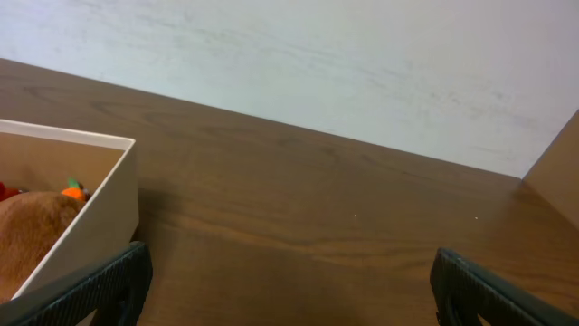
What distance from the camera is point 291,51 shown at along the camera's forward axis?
0.541 meters

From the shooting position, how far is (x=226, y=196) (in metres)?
0.380

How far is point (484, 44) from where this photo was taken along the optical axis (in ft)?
1.715

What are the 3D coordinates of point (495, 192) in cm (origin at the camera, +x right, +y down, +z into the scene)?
(40.8, 6.0, 56.9)

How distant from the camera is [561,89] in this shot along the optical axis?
55.7 cm

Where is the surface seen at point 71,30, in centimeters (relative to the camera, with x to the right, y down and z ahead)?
(-39.9, -24.4, 53.9)

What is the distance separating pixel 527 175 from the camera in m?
0.653

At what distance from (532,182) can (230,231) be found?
0.676 metres

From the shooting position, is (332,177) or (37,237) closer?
(37,237)

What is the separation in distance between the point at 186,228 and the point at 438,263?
0.923 feet

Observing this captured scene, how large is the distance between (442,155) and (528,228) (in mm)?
209

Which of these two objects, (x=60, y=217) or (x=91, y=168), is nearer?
(x=60, y=217)

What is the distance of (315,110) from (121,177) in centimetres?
42.4

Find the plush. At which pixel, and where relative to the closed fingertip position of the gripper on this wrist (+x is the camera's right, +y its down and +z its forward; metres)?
(26, 240), offset (-0.161, 0.014, 0.086)

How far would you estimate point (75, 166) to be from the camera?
261mm

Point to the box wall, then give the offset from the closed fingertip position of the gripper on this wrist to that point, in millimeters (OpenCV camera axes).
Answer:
(95, 213), offset (-133, 1, 107)

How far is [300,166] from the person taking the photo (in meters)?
0.487

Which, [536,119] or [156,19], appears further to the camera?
[536,119]

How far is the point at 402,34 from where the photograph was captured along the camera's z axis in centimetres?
52.0
